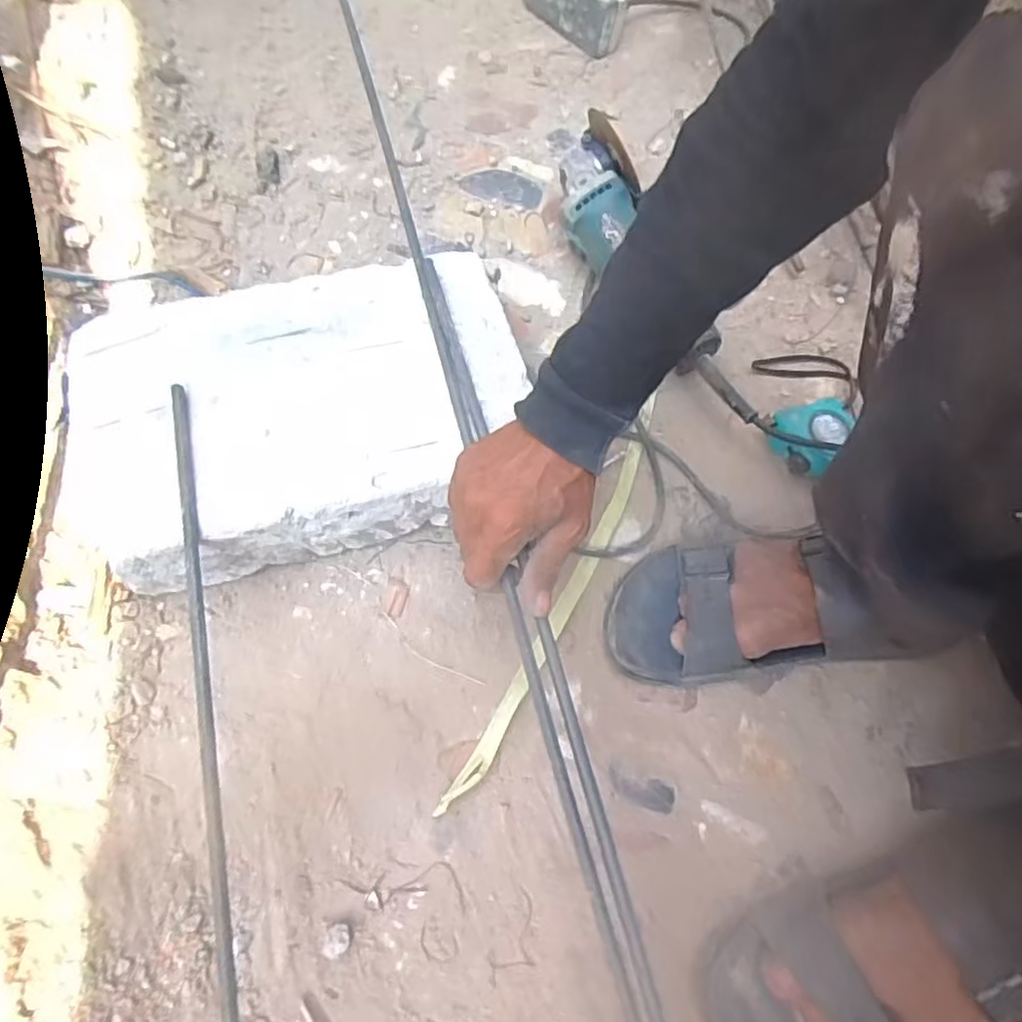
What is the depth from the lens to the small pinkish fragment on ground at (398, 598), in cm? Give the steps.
Edge pixels: (400, 579), (394, 619)
Physical span parallel to the image plane ≈ 3.2 cm
Span in pixels = √((400 − 394)² + (619 − 579)²) = 40 px
Focal length ≈ 650 px
Depth = focal length × physical span / span in pixels = 650 × 3.2 / 40 = 52.0 cm
